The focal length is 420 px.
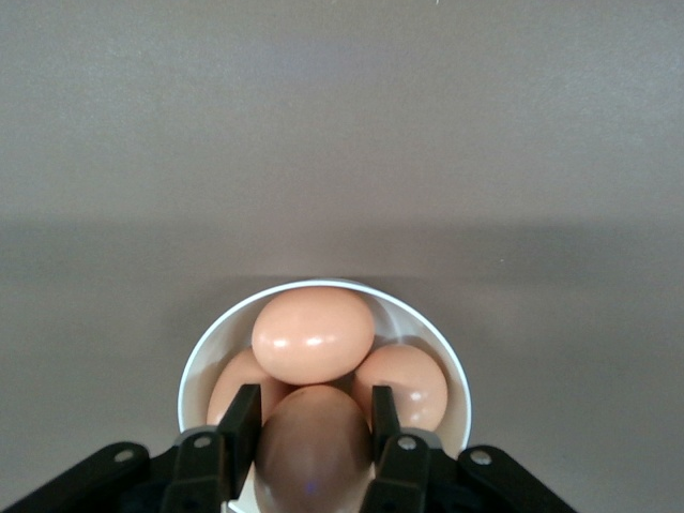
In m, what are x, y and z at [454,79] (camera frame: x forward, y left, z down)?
(0.180, -0.049, -0.077)

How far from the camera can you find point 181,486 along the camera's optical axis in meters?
0.092

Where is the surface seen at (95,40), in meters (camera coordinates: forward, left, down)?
(0.179, 0.107, -0.094)

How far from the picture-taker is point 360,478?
13.6cm

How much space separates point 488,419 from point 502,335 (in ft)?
0.153

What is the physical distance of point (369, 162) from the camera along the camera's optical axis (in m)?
0.188

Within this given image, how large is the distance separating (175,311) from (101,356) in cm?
4.7

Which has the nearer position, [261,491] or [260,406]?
[261,491]

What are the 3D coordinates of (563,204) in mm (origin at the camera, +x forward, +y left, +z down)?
(191, -103, -24)

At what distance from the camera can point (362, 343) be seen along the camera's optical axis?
16.7 cm

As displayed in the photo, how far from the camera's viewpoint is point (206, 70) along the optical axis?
18.1cm

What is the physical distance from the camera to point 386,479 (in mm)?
95

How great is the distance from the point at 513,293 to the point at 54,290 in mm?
225

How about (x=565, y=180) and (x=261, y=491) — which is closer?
(x=261, y=491)

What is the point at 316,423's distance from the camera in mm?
141

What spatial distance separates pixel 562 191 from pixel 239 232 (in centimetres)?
15.2

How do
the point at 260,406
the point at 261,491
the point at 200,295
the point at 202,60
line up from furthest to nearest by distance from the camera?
1. the point at 200,295
2. the point at 202,60
3. the point at 260,406
4. the point at 261,491

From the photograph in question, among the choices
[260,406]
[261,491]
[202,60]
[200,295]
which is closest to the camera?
[261,491]

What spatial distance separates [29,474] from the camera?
22.5 cm

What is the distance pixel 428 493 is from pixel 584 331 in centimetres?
14.2

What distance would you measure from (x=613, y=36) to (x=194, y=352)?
8.61 inches

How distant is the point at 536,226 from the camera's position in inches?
7.59

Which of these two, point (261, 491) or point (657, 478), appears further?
point (657, 478)
